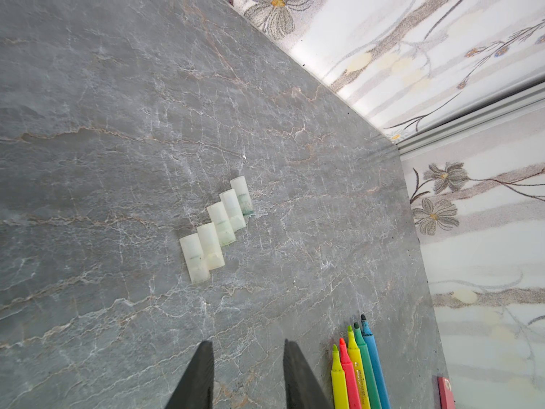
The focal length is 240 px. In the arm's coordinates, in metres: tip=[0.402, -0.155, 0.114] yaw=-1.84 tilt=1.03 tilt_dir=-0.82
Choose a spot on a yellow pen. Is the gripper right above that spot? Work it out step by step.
Yellow pen: pixel (354, 352)
Where the gripper would land: (150, 334)
Offset right in the image ~ 0.256 m
Offset up in the image ~ -0.033 m
Image right, in the arm's axes = (cos(yaw), sin(yaw)) = (cos(-1.84), sin(-1.84)) = (-0.266, -0.964)
Image up, in the arm's axes = (-sin(yaw), cos(yaw)) = (0.964, -0.266)
Move = offset right * image right + offset up * image up = 0.256 * (-0.266, -0.964) + (-0.033) * (0.964, -0.266) = (-0.100, -0.238) m
Target = tip + move = (0.402, -0.155) + (-0.100, -0.238) = (0.302, -0.393) m
Length of the move = sqrt((-0.100)**2 + (-0.238)**2) = 0.258 m
Lined up (within 0.02 m)? 0.258 >= 0.02, so no
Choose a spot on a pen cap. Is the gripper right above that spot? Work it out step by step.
Pen cap: pixel (190, 244)
Where the gripper would land: (150, 334)
Offset right in the image ~ 0.019 m
Offset up in the image ~ 0.060 m
Image right, in the arm's axes = (cos(yaw), sin(yaw)) = (cos(-1.84), sin(-1.84)) = (-0.266, -0.964)
Image up, in the arm's axes = (-sin(yaw), cos(yaw)) = (0.964, -0.266)
Move = offset right * image right + offset up * image up = 0.019 * (-0.266, -0.964) + 0.060 * (0.964, -0.266) = (0.053, -0.034) m
Target = tip + move = (0.402, -0.155) + (0.053, -0.034) = (0.455, -0.189) m
Length of the move = sqrt(0.053**2 + (-0.034)**2) = 0.063 m
Lined up (within 0.02 m)? 0.063 >= 0.02, so no
